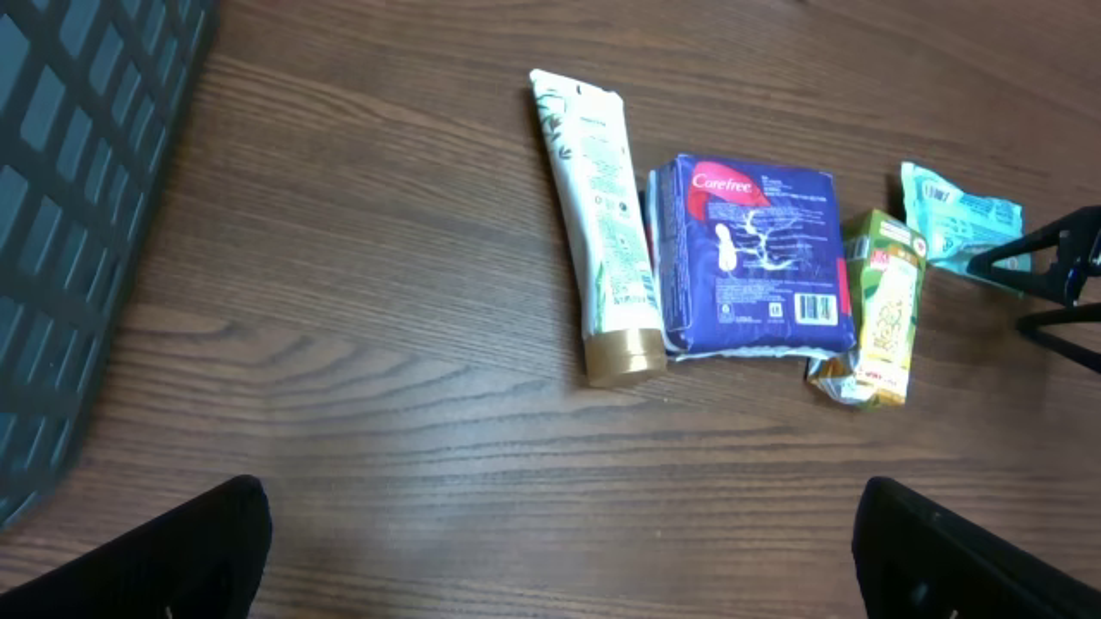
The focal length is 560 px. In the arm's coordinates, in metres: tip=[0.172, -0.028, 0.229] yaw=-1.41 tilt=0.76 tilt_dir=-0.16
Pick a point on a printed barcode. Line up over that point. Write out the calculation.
Printed barcode: at (816, 306)
Going straight down, the gripper lands at: (429, 470)
Gap right in the image: about 0.227 m
Gap up in the image: about 0.100 m
Image right, in the arm's axes = (cos(yaw), sin(yaw)) = (cos(-1.41), sin(-1.41)) = (0.160, -0.987)
Image up, in the arm's axes = (-sin(yaw), cos(yaw)) = (0.987, 0.160)
Move = gap right * image right + gap up * image up = 0.227 * (0.160, -0.987) + 0.100 * (0.987, 0.160) = (0.135, -0.208) m
New position = tip + move = (0.172, -0.028) + (0.135, -0.208) = (0.307, -0.236) m
Distance to move = sqrt(0.135^2 + (-0.208)^2) = 0.248 m
Lined up to begin with (within 0.02 m)? 0.248 >= 0.02, so no
